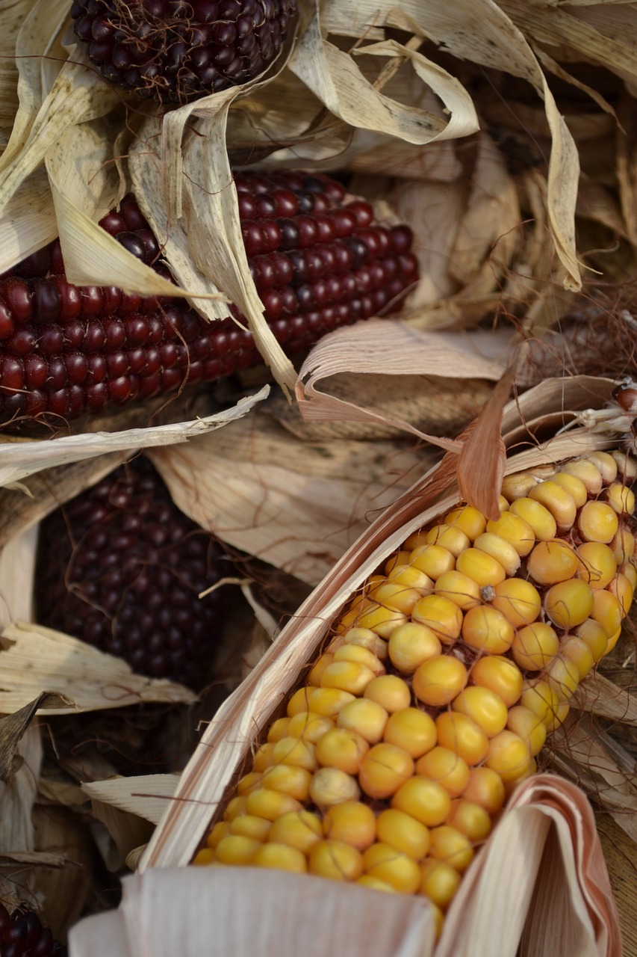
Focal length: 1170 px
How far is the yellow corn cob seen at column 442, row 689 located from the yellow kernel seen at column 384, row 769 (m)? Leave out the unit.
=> 0.018
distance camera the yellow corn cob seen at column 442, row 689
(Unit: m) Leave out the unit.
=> 0.199
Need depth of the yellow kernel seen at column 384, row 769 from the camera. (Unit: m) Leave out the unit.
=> 0.191
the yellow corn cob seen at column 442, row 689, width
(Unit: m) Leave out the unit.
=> 0.043
